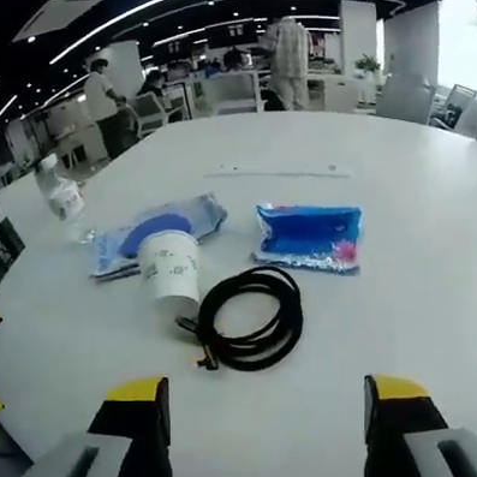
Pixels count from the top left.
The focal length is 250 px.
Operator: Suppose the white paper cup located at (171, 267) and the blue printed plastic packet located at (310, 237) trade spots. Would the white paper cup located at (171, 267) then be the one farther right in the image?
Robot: Yes.
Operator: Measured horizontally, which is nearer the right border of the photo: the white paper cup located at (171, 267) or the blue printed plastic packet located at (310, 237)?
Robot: The blue printed plastic packet.
